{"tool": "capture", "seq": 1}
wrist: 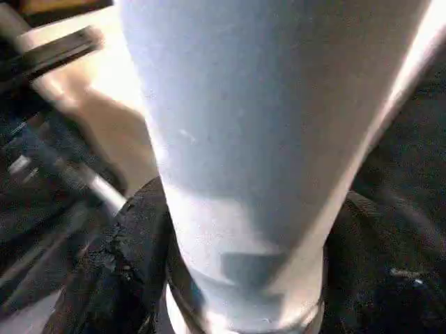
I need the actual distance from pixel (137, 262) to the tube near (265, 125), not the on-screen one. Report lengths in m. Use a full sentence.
The straight-line distance between pixel (137, 262) and the tube near (265, 125) is 0.052 meters.
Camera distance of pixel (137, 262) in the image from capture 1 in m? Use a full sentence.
The depth of pixel (137, 262) in the image from capture 1 is 0.074 meters.
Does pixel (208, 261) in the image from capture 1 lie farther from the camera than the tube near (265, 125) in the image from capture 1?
yep
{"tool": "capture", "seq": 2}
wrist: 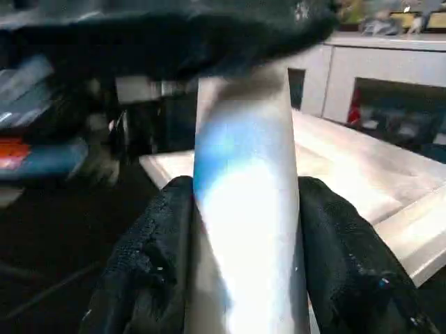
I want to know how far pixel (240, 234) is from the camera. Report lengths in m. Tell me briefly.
The camera is separated from pixel (240, 234) by 0.084 meters.
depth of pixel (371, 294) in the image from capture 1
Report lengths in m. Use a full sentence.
The photo places pixel (371, 294) in the image from capture 1 at a depth of 0.066 meters.
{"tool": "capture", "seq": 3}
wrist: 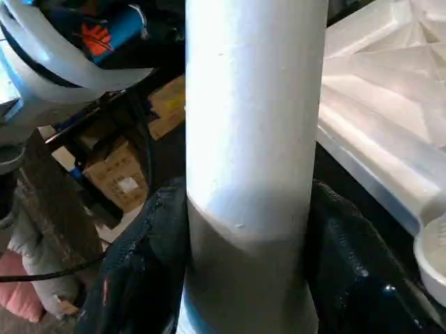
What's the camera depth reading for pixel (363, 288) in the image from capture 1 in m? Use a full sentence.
Measured from the camera, pixel (363, 288) in the image from capture 1 is 0.068 meters away.
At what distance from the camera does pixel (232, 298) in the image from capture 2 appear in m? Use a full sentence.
Pixel (232, 298) in the image from capture 2 has a depth from the camera of 0.078 meters.
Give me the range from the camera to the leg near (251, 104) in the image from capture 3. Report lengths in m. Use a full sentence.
The photo places the leg near (251, 104) in the image from capture 3 at a depth of 0.070 meters.
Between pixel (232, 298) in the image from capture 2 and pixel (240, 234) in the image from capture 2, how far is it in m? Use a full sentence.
A straight line from pixel (240, 234) in the image from capture 2 to pixel (232, 298) in the image from capture 2 would be 0.018 meters long.
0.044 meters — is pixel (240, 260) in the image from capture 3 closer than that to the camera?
nope
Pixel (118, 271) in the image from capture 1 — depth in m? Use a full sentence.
Measured from the camera, pixel (118, 271) in the image from capture 1 is 0.070 meters away.
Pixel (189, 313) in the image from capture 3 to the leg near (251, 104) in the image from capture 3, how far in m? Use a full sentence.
The actual distance between pixel (189, 313) in the image from capture 3 and the leg near (251, 104) in the image from capture 3 is close to 0.071 meters.
